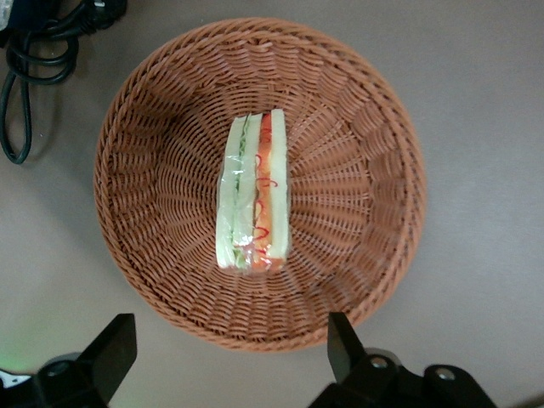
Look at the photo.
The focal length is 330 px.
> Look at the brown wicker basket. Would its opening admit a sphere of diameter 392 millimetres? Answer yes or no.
no
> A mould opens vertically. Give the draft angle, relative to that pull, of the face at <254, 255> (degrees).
approximately 73 degrees
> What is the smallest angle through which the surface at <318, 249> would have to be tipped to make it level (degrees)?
approximately 6 degrees
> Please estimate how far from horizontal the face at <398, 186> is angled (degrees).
approximately 59 degrees
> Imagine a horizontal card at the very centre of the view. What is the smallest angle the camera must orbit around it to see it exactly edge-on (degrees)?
approximately 74 degrees
